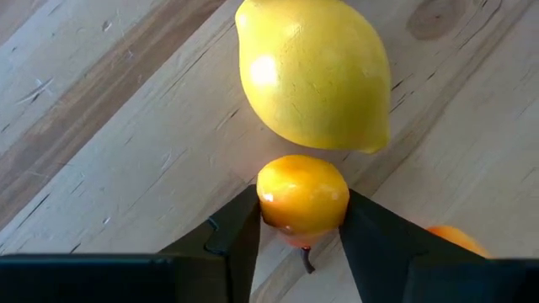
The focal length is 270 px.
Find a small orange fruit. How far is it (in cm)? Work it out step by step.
Pixel: (302, 195)
Endpoints: (270, 161), (332, 231)
Size in the image = sqrt((332 - 270)^2 + (231 - 161)^2) = 94 px
Real size ≈ 3.1 cm
Distance = focal length * real size / size in the image = 270 * 3.1 / 94 = 8.9 cm
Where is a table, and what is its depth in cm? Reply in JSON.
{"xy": [109, 160], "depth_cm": 10.1}
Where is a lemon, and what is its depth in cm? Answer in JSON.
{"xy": [313, 71], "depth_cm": 7.6}
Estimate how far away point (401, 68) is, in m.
0.113
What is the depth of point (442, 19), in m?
0.114
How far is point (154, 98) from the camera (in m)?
0.102
